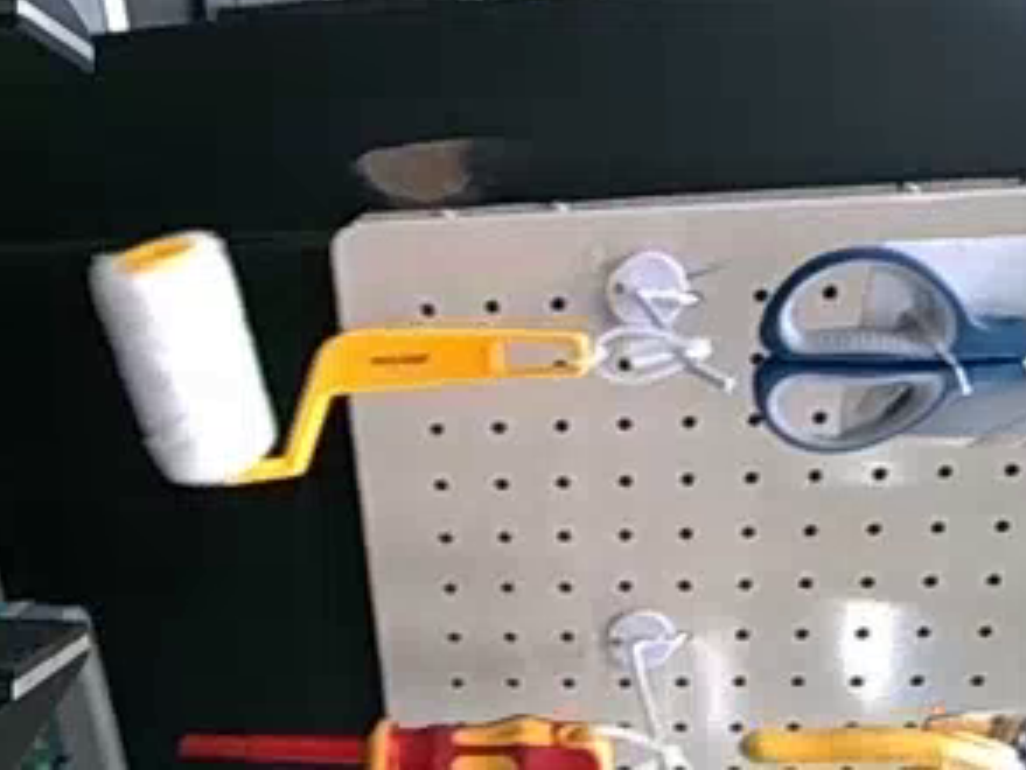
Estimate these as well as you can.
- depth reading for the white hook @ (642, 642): 37.6 centimetres.
